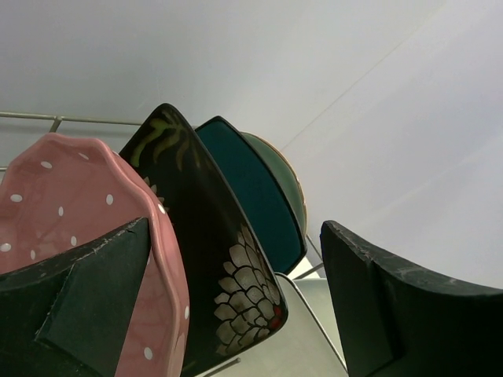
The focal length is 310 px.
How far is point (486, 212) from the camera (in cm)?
55.4
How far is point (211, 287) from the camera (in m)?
0.24
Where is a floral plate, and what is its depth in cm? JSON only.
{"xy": [238, 305], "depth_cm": 22.2}
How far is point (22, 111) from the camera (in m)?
0.24
